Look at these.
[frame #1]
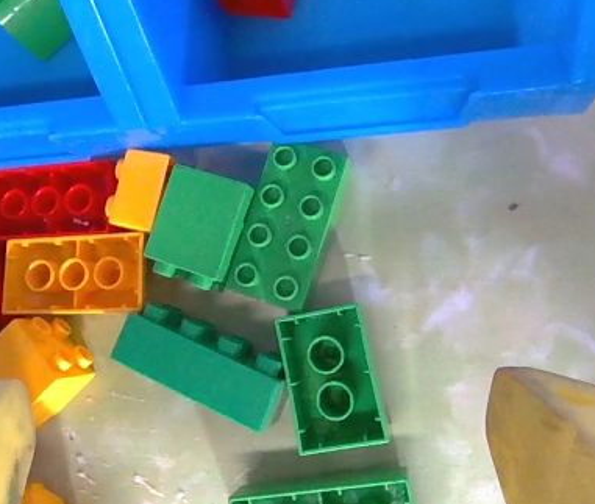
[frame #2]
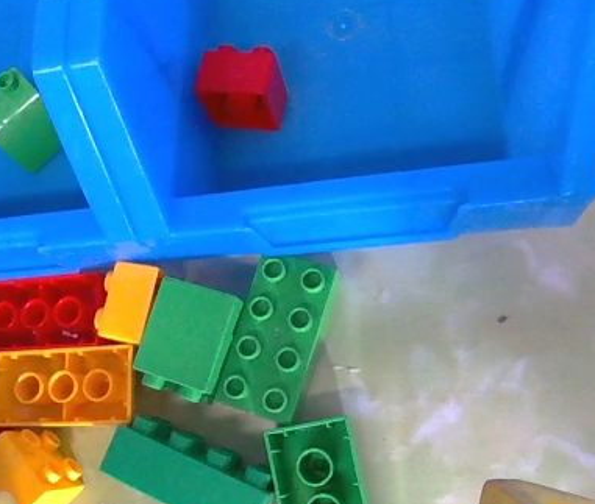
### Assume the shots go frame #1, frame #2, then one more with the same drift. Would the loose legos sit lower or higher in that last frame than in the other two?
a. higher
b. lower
b

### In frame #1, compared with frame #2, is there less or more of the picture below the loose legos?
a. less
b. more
b

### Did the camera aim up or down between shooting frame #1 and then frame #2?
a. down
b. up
b

